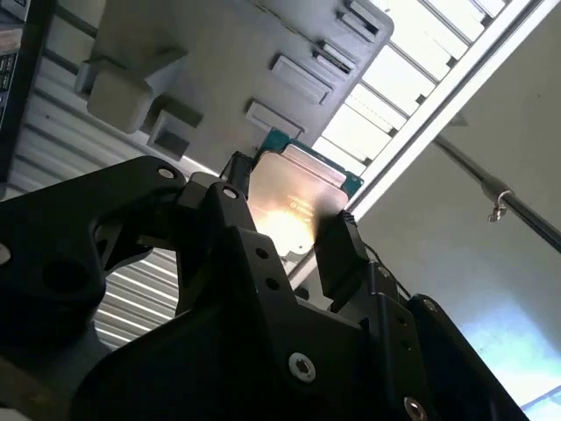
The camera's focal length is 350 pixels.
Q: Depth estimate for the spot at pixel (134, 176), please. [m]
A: From the viewpoint of this photo, the spot at pixel (134, 176) is 0.097 m away.
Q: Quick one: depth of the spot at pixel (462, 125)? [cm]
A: In camera coordinates, the spot at pixel (462, 125) has a depth of 120.0 cm.
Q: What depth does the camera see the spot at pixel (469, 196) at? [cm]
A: Measured from the camera, the spot at pixel (469, 196) is 135.5 cm away.
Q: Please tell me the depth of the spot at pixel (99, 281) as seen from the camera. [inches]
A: In camera coordinates, the spot at pixel (99, 281) has a depth of 2.5 in.
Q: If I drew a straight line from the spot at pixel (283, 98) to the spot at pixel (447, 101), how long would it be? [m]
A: Taking depth into account, the spot at pixel (283, 98) and the spot at pixel (447, 101) are 0.162 m apart.
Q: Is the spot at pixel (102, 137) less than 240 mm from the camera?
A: no
